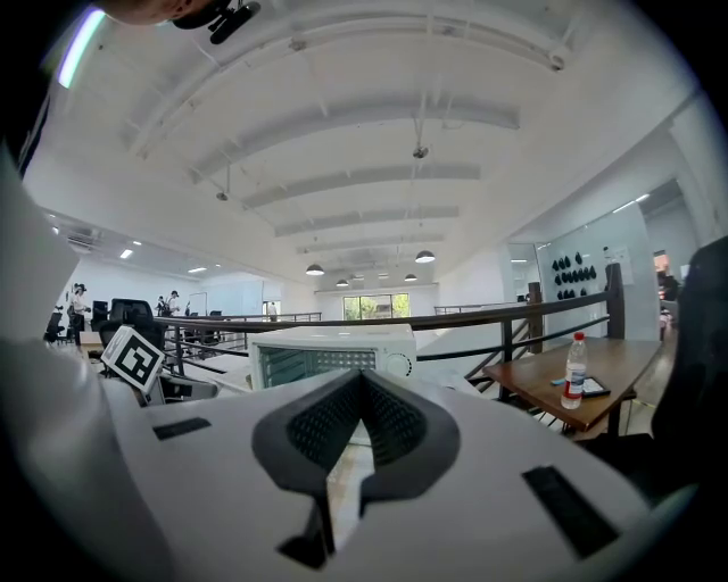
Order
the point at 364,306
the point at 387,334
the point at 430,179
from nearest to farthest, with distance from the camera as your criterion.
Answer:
1. the point at 387,334
2. the point at 430,179
3. the point at 364,306

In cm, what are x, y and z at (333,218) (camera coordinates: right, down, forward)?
(-90.2, -198.1, 466.3)

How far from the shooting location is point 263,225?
14.213ft

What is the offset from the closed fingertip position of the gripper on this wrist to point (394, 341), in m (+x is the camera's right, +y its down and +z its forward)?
(0.063, 0.052, 0.218)

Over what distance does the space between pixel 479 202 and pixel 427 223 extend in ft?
5.325

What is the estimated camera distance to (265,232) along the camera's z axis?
4.541 metres

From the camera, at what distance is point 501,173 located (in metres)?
2.417

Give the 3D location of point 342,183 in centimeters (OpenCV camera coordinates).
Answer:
(-46.4, -216.0, 320.8)

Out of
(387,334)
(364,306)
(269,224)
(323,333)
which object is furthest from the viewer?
(364,306)

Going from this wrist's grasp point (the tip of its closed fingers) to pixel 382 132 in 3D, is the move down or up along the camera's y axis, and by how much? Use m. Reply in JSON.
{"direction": "up", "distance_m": 2.508}

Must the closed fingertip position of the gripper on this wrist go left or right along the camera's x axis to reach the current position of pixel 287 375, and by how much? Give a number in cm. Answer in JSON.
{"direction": "left", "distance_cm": 24.6}

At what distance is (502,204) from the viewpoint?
2.632 meters

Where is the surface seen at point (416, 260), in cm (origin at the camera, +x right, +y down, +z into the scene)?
(132.8, -69.9, 429.0)

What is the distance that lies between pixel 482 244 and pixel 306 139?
13.776ft

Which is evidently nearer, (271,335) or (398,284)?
(271,335)

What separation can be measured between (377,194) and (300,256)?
3.827 metres

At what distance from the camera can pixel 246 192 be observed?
122.13 inches

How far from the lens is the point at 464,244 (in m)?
4.527

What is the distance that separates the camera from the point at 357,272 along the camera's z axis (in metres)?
6.441

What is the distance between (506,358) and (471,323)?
33.6cm

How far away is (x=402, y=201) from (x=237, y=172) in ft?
12.284

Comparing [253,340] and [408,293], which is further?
[408,293]

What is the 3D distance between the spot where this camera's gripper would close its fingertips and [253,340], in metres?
0.421

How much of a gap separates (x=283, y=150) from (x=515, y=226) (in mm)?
4239

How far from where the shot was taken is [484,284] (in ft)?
12.691

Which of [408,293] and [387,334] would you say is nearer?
[387,334]

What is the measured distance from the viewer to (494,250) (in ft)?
10.925
